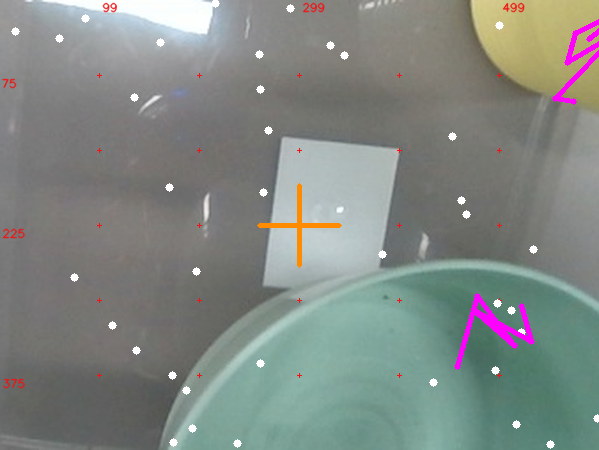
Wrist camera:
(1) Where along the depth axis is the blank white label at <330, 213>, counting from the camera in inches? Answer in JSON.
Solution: {"estimate_in": 8.3}
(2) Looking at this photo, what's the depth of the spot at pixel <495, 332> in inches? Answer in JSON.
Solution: {"estimate_in": 7.0}
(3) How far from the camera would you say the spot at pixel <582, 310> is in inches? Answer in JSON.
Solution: {"estimate_in": 5.8}
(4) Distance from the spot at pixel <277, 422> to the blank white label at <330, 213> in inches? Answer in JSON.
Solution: {"estimate_in": 2.6}
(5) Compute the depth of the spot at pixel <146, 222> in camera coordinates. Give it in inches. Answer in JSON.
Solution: {"estimate_in": 8.0}
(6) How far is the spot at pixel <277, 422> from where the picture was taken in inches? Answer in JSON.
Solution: {"estimate_in": 7.2}
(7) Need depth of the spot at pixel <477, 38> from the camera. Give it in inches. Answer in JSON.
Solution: {"estimate_in": 8.2}
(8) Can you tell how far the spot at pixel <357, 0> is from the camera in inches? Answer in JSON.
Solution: {"estimate_in": 7.9}
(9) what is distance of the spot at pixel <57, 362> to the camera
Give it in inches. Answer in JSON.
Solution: {"estimate_in": 8.1}
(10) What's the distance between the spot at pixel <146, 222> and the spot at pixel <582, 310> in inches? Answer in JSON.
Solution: {"estimate_in": 4.7}
